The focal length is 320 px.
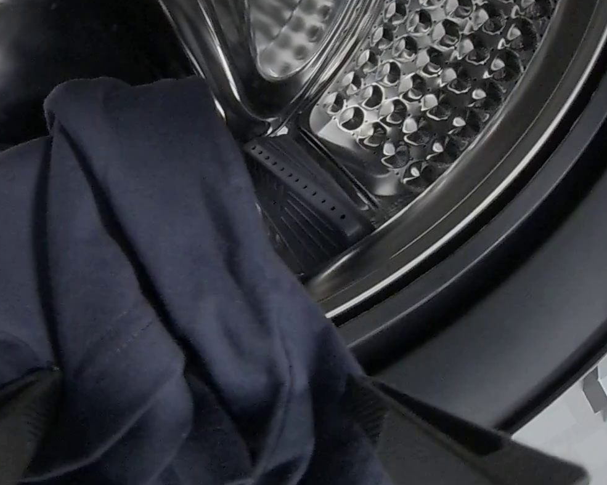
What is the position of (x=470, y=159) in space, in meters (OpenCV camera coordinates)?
(0.078, -0.036, 0.143)

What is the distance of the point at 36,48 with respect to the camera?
5.98 inches

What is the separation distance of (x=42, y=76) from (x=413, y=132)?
327 mm

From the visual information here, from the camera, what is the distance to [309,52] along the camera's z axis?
11.79 inches

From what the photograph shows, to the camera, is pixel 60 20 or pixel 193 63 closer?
pixel 60 20

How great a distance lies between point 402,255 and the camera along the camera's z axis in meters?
0.139

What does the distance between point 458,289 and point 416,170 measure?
0.636 feet

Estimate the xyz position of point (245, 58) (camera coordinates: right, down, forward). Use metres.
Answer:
(-0.045, -0.168, 0.262)

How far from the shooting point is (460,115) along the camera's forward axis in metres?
0.271

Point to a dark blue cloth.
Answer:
(124,240)

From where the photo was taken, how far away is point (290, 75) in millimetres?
306

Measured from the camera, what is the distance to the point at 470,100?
10.36 inches

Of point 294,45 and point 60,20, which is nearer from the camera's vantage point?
point 60,20

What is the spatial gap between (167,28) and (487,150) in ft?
0.760

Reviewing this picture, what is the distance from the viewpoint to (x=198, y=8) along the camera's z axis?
0.199 meters

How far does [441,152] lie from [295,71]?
16.1 cm

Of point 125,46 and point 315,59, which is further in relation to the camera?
point 315,59

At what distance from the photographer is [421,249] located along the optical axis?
5.40 inches
